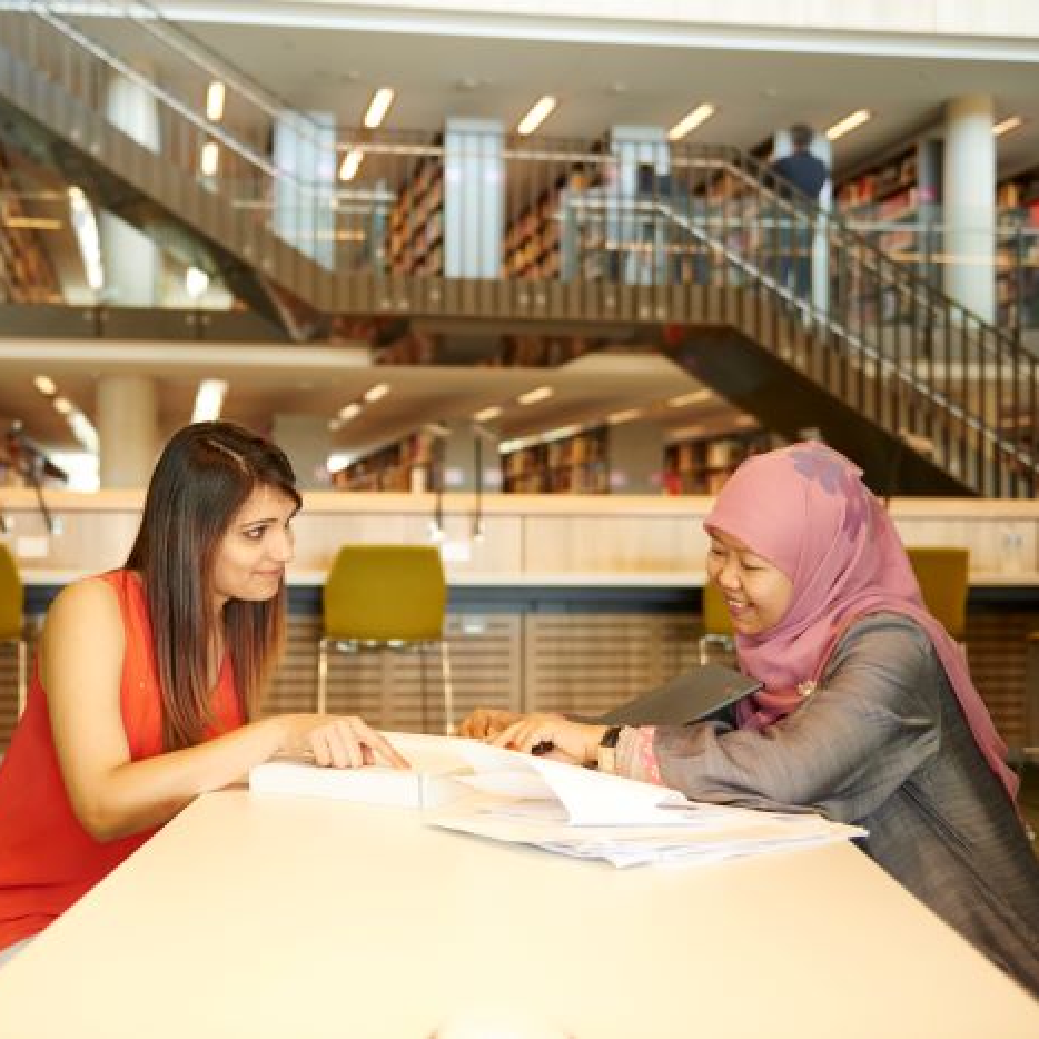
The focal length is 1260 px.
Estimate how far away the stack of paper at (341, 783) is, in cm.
127.6
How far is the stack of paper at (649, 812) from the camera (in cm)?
109.7
